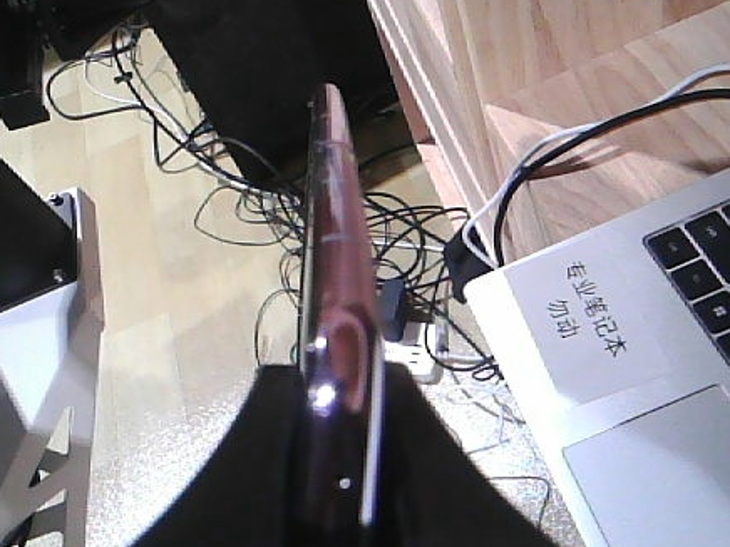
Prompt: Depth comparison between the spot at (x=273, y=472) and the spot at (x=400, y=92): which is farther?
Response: the spot at (x=400, y=92)

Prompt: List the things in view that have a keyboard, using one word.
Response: Laptop

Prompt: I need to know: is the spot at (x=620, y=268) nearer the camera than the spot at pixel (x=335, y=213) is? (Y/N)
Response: N

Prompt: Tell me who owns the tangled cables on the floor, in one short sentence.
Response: I can't tell from the photo who owns the cables.

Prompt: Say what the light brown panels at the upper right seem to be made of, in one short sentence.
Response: They seem to be made of wood.

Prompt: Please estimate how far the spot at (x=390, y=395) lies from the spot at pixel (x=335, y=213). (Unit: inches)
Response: about 1.2 in

